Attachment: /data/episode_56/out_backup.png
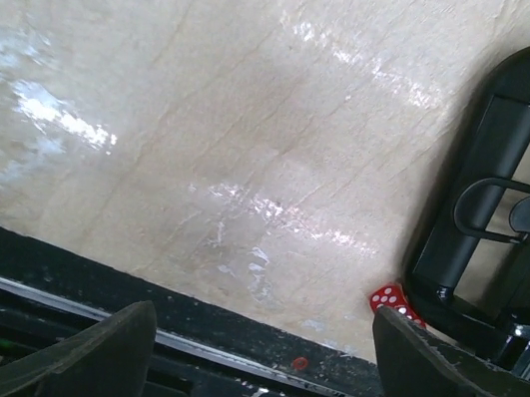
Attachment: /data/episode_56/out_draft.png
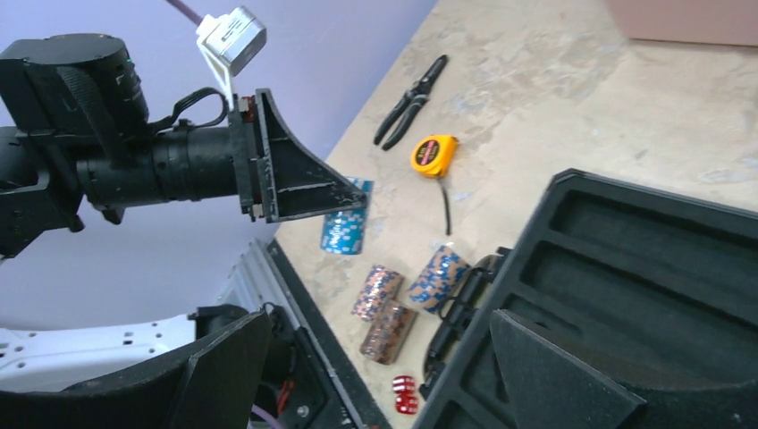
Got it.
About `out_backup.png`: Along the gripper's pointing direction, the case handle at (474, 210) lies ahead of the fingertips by 5.8 cm.
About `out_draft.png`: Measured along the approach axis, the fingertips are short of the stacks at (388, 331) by 15.0 cm.
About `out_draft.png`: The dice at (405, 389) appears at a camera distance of 40.6 cm.
